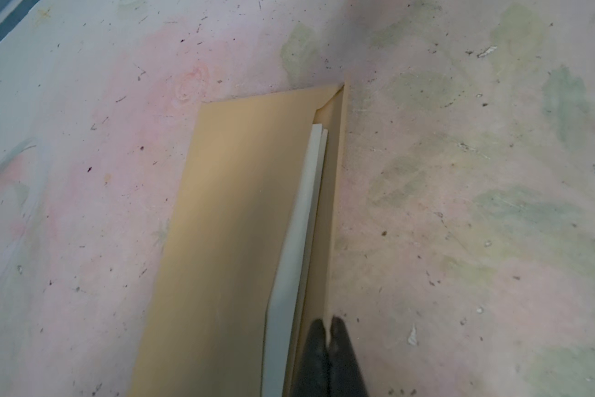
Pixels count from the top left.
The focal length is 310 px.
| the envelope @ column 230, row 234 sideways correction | left by 5.4 cm |
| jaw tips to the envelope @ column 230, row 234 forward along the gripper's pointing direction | 8.2 cm |
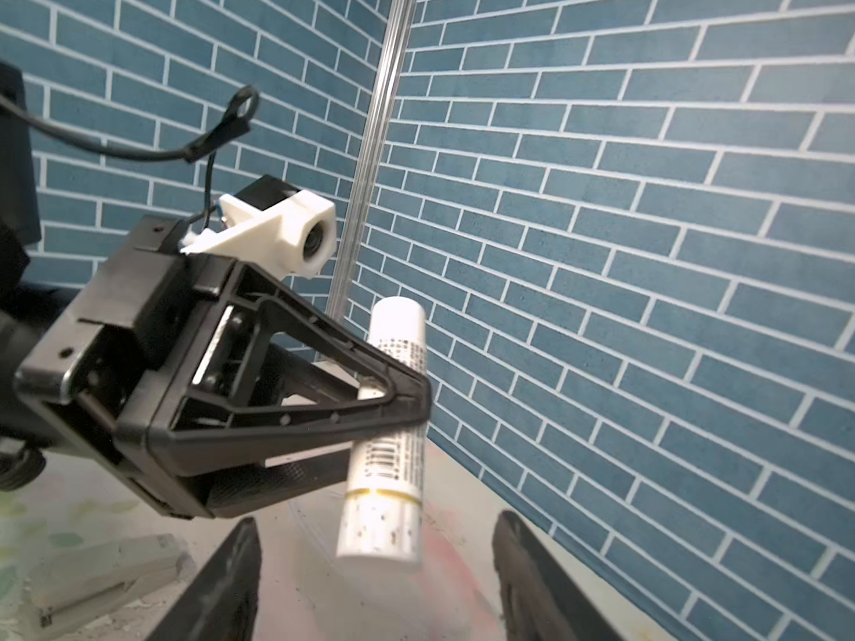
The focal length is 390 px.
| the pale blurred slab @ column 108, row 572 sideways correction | left by 20.6 cm |
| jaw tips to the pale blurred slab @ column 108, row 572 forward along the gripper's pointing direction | 12.9 cm |
